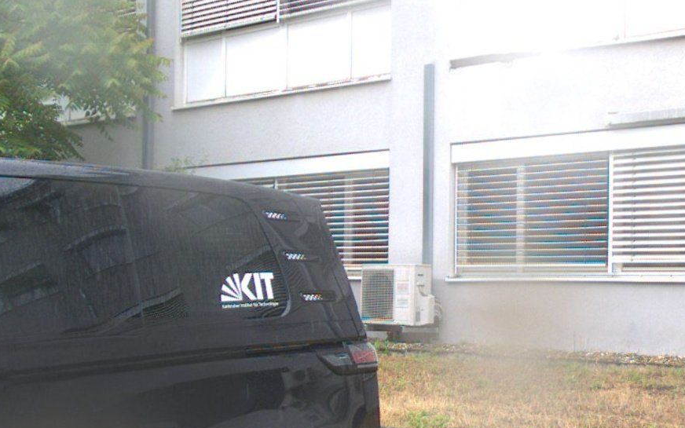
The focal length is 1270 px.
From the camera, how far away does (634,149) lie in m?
12.3

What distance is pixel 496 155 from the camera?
1341cm

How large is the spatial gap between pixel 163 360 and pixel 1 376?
0.64 metres

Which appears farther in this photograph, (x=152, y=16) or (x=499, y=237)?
(x=152, y=16)

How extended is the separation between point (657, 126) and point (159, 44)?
8461 millimetres

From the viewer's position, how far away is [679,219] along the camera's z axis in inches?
463

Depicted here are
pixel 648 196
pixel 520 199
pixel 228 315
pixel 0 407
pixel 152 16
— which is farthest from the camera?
pixel 152 16

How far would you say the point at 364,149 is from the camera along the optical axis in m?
15.0

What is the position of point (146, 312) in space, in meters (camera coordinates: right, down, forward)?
(-0.67, 0.32, 4.43)

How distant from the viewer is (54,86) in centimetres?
1512

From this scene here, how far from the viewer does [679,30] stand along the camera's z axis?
12.0 m

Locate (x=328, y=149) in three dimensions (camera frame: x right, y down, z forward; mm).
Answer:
(-154, -736, 15470)

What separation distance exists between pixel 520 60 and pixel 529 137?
0.79m

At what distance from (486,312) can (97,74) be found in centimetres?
494

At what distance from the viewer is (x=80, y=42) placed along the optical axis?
14.6m

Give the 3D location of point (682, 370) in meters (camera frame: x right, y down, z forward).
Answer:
(2.77, 1.22, 10.13)

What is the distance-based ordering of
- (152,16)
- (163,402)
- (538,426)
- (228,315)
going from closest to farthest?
(163,402) → (228,315) → (538,426) → (152,16)

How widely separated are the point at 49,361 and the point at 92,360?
0.14 meters

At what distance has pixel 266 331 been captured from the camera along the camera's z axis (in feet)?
16.0

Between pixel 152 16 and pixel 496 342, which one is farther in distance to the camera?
pixel 152 16

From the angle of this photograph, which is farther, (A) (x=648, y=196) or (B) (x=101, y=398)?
(A) (x=648, y=196)

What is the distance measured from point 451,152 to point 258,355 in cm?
932

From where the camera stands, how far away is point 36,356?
4.17m
